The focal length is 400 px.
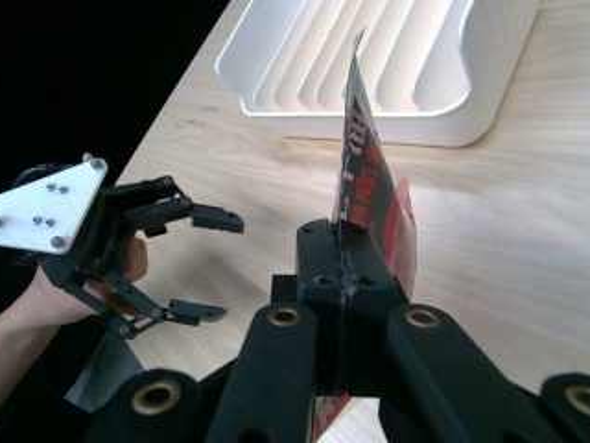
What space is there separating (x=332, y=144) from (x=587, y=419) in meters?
0.32

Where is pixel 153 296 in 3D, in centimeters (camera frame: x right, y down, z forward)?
(-15.4, 8.1, 43.4)

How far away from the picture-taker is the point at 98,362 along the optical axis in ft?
4.79

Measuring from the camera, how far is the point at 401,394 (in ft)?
0.22

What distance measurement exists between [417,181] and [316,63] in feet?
0.40

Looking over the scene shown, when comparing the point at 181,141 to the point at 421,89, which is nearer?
the point at 421,89

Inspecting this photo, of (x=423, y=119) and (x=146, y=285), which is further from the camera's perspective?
(x=146, y=285)

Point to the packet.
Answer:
(369, 185)

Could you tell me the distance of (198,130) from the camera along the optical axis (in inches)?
20.92

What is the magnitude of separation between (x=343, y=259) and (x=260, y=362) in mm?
37

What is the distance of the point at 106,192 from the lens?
0.29 m

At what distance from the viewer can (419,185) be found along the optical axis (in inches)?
11.26

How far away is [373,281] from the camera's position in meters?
0.08

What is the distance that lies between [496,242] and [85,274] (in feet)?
0.86

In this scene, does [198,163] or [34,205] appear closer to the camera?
[34,205]

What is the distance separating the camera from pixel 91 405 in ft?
4.58

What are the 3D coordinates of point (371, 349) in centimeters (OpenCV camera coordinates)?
(1.5, 2.6, 8.1)

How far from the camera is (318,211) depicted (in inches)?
13.26

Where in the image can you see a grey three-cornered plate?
(28, 209)
